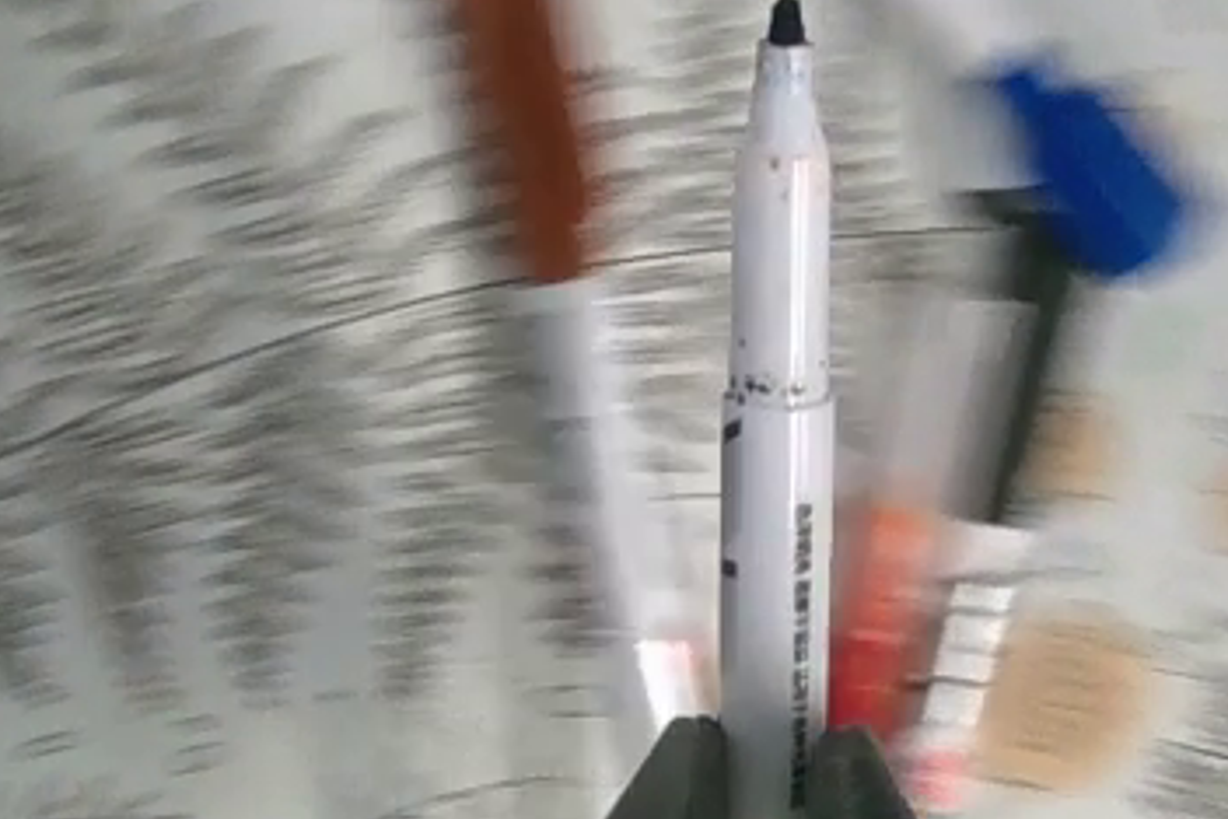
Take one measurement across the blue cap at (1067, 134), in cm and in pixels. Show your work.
Physical span ~ 3.0 cm
Edge pixels: (1021, 65), (1153, 263)
Span in pixels = sqrt((1153 - 1021)**2 + (263 - 65)**2) = 238 px
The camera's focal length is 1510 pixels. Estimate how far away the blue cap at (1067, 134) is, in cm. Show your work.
Depth = focal length * physical span / span in pixels = 1510 * 3.0 / 238 = 19.0 cm
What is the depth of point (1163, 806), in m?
0.240
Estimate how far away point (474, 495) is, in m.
0.187
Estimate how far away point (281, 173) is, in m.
0.170
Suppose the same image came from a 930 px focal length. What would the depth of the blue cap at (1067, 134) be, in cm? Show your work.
Depth = focal length * physical span / span in pixels = 930 * 3.0 / 238 = 11.7 cm
